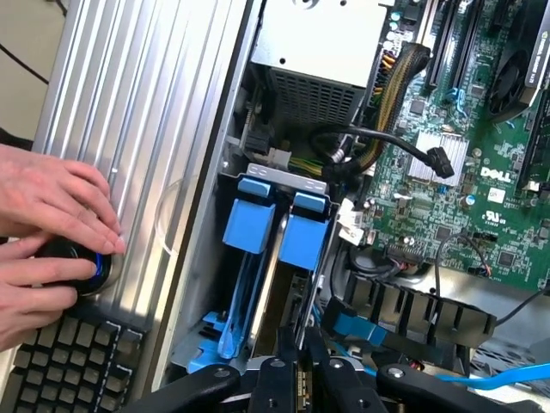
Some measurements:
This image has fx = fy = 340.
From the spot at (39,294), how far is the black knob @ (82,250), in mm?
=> Approximately 51 mm.
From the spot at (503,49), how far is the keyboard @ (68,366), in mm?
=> Approximately 516 mm.
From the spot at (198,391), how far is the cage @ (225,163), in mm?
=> Approximately 127 mm.
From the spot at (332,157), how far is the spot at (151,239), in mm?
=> Approximately 209 mm.
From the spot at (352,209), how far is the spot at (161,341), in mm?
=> Approximately 164 mm.
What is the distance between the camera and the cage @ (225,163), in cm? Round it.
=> Approximately 19 cm.
